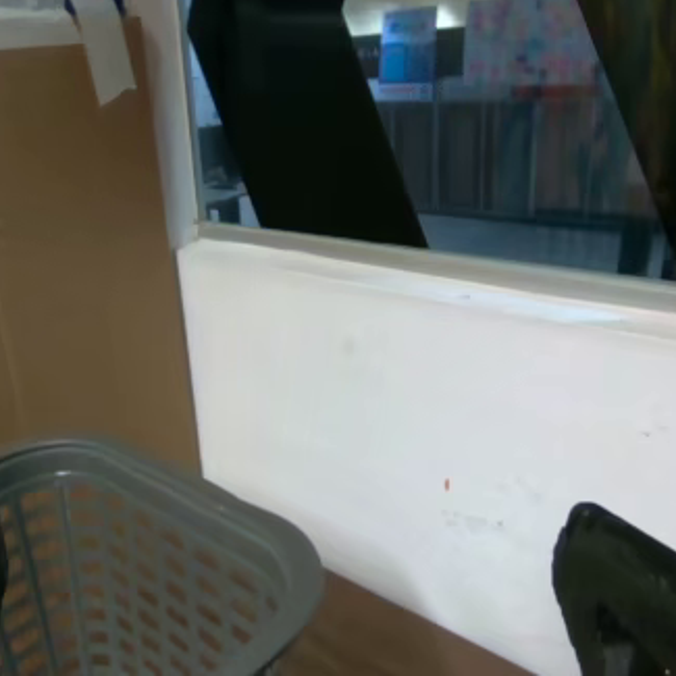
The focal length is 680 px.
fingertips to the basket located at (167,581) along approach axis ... 27.6 centimetres
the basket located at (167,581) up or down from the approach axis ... down
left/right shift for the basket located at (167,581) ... left: 7.7 centimetres
